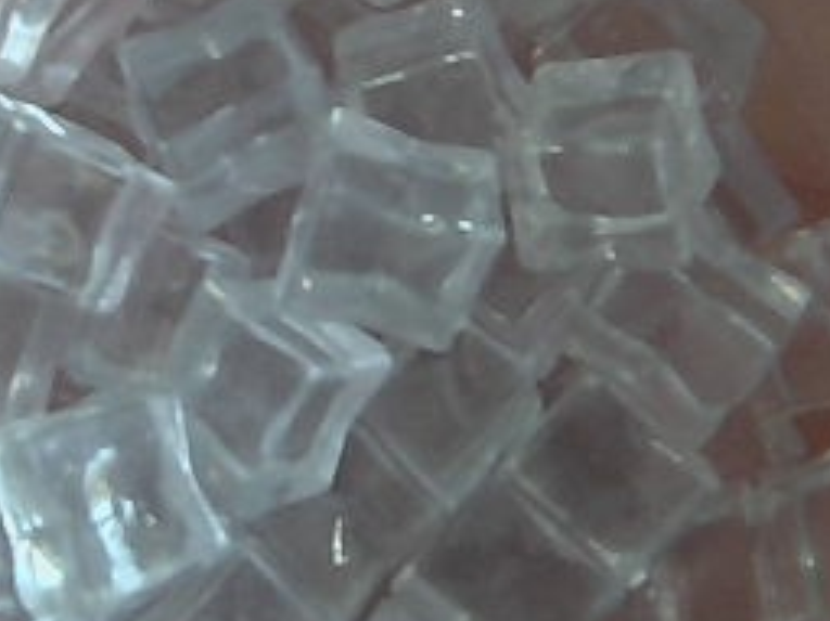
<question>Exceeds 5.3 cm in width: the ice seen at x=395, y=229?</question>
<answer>no</answer>
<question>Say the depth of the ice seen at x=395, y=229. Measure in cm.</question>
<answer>20.1</answer>
